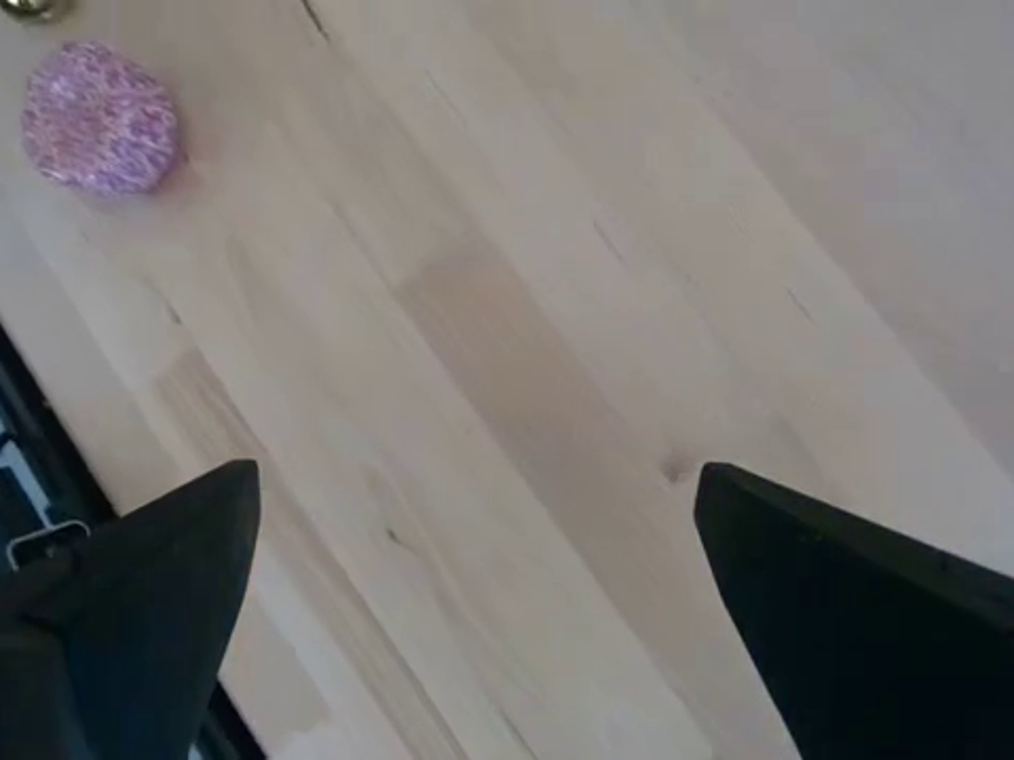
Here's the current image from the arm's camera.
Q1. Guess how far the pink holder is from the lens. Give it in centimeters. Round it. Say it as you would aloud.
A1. Twenty-nine centimetres

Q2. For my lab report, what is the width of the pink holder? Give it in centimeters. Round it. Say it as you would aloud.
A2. Seven centimetres

